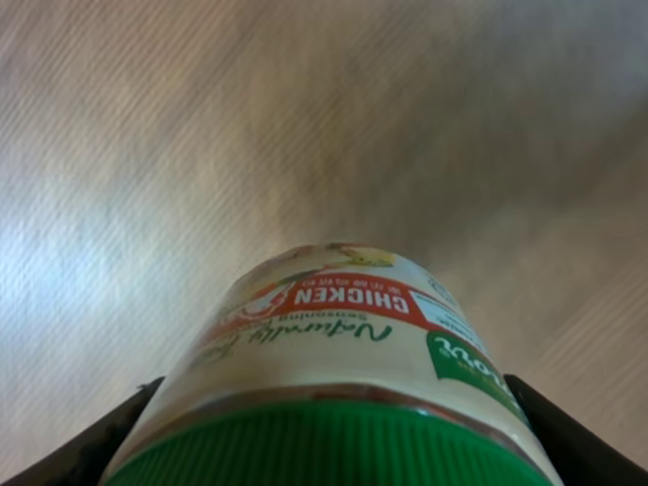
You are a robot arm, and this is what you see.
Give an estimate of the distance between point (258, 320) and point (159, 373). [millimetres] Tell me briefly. That's roughly 129mm.
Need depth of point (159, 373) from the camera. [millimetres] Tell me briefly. Looks like 183mm.
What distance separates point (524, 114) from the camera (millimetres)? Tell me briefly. That's 162mm.
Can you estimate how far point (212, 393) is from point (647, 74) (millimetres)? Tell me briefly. About 192mm, straight-line.
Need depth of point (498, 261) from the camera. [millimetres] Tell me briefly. 182mm.
